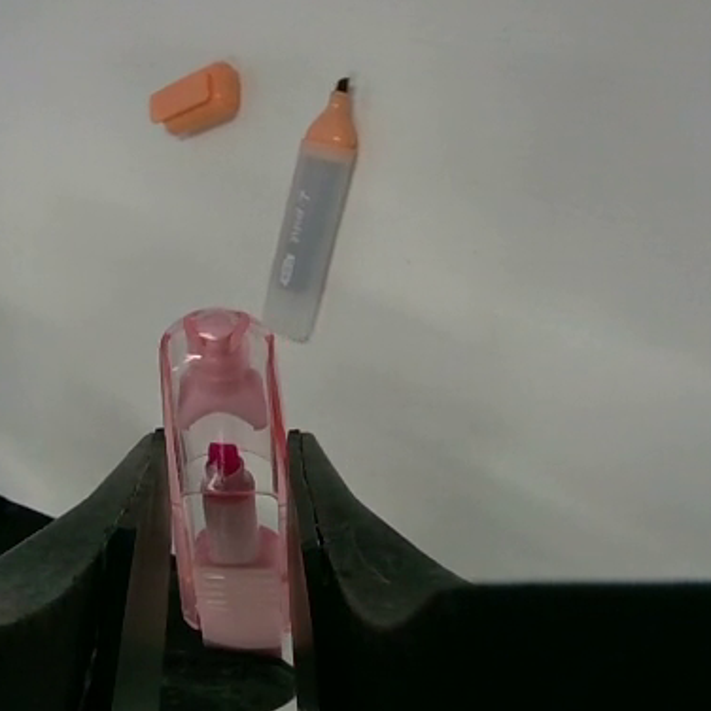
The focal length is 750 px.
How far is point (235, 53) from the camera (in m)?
0.334
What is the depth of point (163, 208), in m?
0.372
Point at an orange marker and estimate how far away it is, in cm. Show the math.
Position in the image: (328, 148)
Edge pixels: (284, 335), (346, 78)
Size in pixels = √((346 - 284)² + (335 - 78)²) = 264 px
True size ≈ 10.5 cm
Distance from the camera = focal length · true size / size in pixels = 750 · 10.5 / 264 = 29.8 cm
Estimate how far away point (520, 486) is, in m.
0.250
